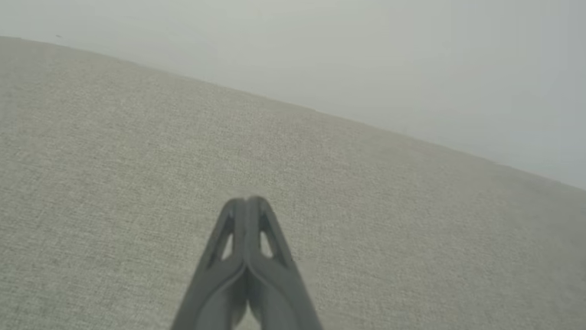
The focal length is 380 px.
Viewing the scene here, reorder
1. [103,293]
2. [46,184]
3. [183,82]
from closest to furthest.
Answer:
[103,293] → [46,184] → [183,82]

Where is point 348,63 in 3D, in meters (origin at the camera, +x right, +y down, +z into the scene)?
(0.096, -0.174, 0.662)

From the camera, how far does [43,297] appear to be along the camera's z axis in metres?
0.185

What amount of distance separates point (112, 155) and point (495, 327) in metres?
0.312

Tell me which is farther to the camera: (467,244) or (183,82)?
(183,82)

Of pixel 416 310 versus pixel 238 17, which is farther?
pixel 238 17

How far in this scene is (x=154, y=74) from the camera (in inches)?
17.70

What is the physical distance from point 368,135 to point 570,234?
0.777 feet

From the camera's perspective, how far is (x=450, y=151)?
1.656 feet

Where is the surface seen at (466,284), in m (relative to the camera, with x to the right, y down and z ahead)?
(0.131, 0.091, 0.288)

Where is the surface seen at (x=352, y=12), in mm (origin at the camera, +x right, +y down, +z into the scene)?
(95, -244, 617)

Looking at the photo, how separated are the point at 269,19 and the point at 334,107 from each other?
0.194 meters

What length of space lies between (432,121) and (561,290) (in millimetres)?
442

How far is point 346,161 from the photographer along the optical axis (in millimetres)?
389

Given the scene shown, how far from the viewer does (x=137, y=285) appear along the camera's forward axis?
20.7 centimetres

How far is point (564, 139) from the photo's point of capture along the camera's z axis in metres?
0.731

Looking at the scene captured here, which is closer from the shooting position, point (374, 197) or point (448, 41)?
point (374, 197)

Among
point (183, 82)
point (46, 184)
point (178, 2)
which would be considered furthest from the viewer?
point (178, 2)

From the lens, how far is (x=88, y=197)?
0.809 ft

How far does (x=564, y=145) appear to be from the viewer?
2.421 feet

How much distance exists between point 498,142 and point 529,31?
20.3cm

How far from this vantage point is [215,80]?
2.234 feet

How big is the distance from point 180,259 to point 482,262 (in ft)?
0.805
